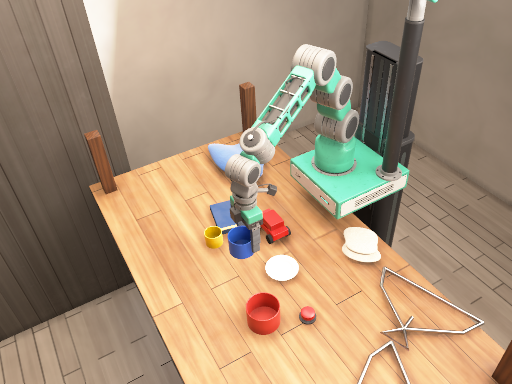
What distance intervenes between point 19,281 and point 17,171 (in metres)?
0.588

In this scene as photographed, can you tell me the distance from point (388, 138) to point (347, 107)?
171 mm

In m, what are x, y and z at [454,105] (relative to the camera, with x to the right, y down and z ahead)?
(1.238, -0.540, 2.918)

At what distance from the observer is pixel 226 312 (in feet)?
4.688

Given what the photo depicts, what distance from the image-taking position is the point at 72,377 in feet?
6.952

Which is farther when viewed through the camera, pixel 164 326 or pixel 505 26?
pixel 505 26

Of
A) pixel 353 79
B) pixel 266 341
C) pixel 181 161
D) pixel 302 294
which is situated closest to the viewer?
pixel 266 341

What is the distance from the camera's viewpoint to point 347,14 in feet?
10.538

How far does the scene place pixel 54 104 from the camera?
1.778 metres

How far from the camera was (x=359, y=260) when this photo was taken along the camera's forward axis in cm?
153.9

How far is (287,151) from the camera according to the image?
335.9cm

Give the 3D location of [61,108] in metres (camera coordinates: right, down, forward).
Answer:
(-0.748, -0.321, 1.800)

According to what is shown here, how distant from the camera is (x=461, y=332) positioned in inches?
52.18

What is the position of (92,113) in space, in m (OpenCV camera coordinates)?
(-0.655, -0.315, 1.875)

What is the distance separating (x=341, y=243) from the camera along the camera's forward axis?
162.1cm

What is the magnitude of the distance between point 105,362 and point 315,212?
1238 millimetres

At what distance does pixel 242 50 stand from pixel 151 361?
74.47 inches

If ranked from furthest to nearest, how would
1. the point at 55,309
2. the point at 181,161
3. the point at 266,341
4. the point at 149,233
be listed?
the point at 55,309
the point at 181,161
the point at 149,233
the point at 266,341

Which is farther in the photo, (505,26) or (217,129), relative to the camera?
(217,129)

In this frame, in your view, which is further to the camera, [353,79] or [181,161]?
[353,79]

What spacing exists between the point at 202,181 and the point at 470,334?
1111mm

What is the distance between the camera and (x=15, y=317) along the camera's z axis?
7.366 ft

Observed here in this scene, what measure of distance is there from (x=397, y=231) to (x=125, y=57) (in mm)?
1827
